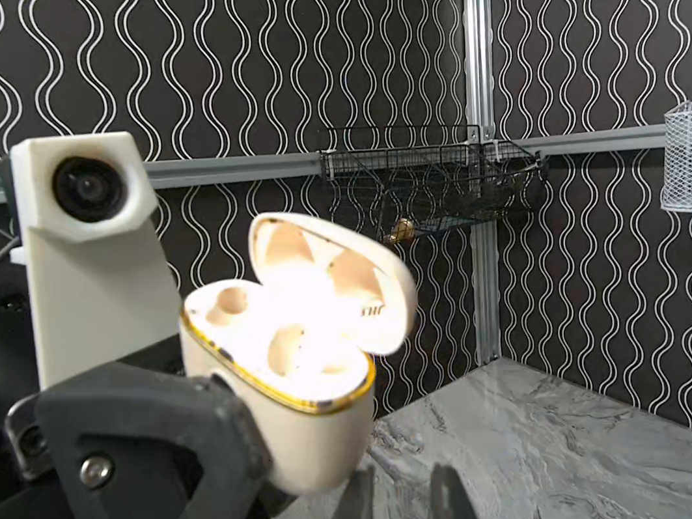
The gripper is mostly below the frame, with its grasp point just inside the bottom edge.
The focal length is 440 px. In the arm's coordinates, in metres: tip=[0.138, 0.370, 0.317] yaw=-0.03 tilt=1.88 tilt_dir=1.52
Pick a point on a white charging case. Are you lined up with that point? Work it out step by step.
White charging case: pixel (315, 426)
Going straight down, the gripper lands at: (398, 493)
Gap right in the image ≈ -0.014 m
Gap up in the image ≈ -0.008 m, after correcting for the viewing angle (in raw pixels, the point is above the landing spot)
Image right, in the arm's axes = (cos(yaw), sin(yaw)) = (cos(-0.03), sin(-0.03)) = (1.000, -0.030)
Image up, in the arm's axes = (-sin(yaw), cos(yaw)) = (0.030, 1.000)
Move = gap right * image right + gap up * image up = -0.014 * (1.000, -0.030) + (-0.008) * (0.030, 1.000) = (-0.014, -0.008) m
Target = tip + move = (0.138, 0.370) + (-0.014, -0.008) = (0.124, 0.362) m
Distance to move = sqrt((-0.014)^2 + (-0.008)^2) = 0.016 m
Lined up (within 0.02 m)? 0.016 < 0.02, so yes
